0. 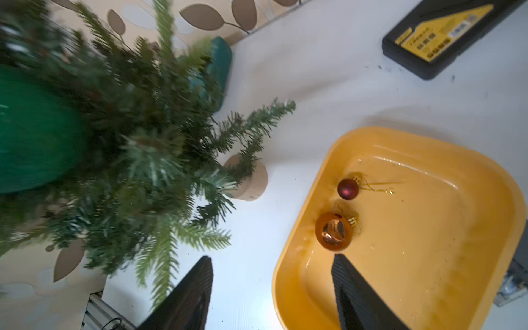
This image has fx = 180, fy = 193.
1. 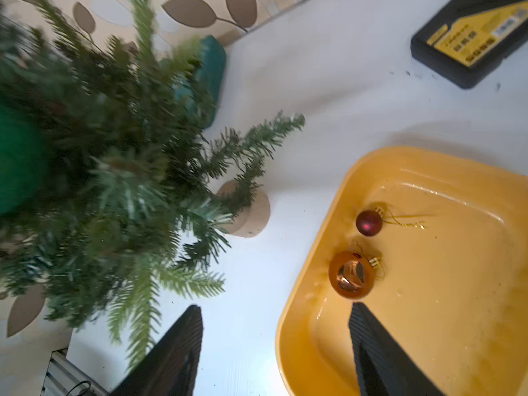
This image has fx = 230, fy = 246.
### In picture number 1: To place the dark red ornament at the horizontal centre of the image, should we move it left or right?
left

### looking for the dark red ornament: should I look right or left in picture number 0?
right

